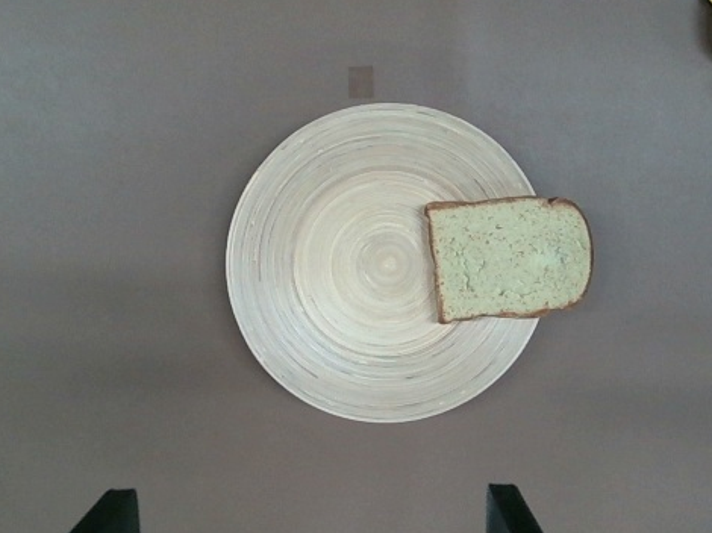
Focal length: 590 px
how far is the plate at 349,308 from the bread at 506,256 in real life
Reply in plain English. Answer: The Euclidean distance from the bread at 506,256 to the plate at 349,308 measures 0.16 m.
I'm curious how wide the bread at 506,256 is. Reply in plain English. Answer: Side to side, the width of the bread at 506,256 is about 0.14 m.
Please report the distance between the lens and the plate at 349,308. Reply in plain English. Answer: By my estimate, the plate at 349,308 is 0.58 m from the camera.
